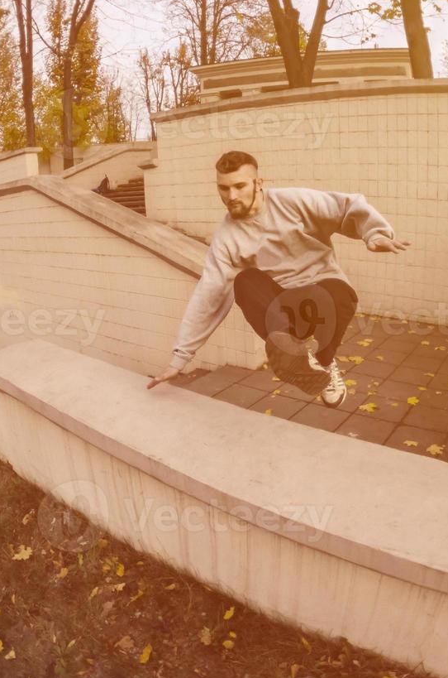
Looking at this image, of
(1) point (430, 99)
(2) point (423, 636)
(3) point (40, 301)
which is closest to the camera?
(2) point (423, 636)

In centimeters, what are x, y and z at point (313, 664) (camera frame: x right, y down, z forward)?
(45, 162, 277)

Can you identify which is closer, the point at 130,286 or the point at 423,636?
the point at 423,636

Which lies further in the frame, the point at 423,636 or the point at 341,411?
the point at 341,411

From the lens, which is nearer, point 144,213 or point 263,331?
point 263,331

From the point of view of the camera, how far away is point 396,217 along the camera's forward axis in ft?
23.1

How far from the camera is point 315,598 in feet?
9.06

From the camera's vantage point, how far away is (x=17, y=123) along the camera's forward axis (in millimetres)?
28695

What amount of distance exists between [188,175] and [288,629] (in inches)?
277

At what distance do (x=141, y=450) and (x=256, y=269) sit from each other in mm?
1200

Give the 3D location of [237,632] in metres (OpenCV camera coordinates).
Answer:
(0.08, 1.61, 3.05)

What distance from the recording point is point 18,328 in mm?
9340

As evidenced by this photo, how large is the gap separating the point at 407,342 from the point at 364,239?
419 centimetres

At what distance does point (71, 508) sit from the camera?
169 inches

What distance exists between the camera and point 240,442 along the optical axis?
10.4ft

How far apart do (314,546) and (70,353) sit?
317 centimetres

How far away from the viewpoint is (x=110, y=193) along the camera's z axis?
12.6 meters

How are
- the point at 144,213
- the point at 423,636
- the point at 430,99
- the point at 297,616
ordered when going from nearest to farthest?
the point at 423,636
the point at 297,616
the point at 430,99
the point at 144,213

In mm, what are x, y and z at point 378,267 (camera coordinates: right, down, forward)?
(2030, -937, 7243)

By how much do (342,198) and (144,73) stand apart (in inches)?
2158

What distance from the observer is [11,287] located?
30.5 feet

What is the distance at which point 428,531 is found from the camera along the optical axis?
7.61ft

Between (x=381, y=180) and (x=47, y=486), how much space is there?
17.6 feet
